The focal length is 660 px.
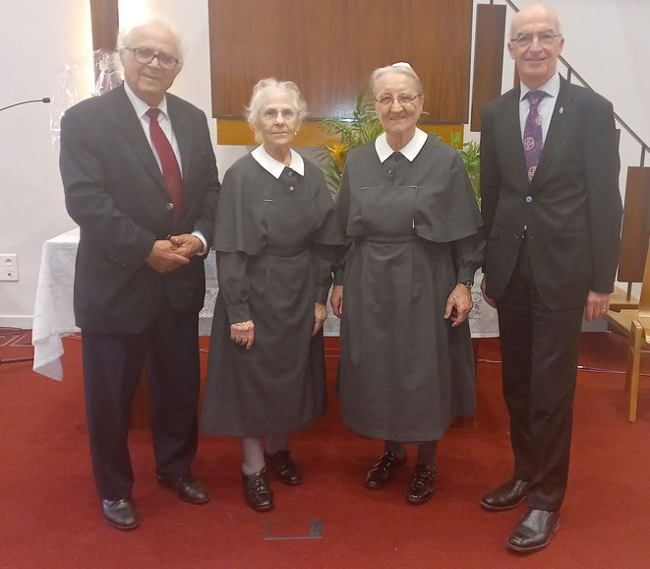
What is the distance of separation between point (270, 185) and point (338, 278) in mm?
413

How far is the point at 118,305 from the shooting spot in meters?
2.04

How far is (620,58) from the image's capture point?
428 centimetres

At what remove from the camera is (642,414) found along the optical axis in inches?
126

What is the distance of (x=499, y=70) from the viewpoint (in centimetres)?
332

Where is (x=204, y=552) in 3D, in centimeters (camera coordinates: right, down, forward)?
(-38, 84, 206)

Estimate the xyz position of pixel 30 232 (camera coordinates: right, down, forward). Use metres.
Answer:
(-1.96, -0.35, 4.41)

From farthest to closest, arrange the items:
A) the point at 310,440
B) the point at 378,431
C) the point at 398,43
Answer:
1. the point at 398,43
2. the point at 310,440
3. the point at 378,431

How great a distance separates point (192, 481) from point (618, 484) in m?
1.60

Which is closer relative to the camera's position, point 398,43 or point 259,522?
point 259,522

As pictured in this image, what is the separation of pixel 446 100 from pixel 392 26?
19.5 inches

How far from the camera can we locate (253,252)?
6.97 ft

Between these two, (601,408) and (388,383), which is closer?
(388,383)

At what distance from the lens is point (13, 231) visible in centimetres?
440

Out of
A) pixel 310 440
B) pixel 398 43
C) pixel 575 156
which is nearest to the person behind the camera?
pixel 575 156

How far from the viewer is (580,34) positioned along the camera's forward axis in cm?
426

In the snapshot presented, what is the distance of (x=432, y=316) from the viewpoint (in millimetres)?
2158

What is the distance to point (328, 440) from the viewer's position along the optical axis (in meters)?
2.89

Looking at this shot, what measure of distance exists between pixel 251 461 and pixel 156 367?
48 cm

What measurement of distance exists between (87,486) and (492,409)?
1.88 meters

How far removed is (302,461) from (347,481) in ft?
0.84

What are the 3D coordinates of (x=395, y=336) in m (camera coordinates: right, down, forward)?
(0.23, 0.17, 2.17)

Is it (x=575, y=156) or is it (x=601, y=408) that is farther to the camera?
(x=601, y=408)
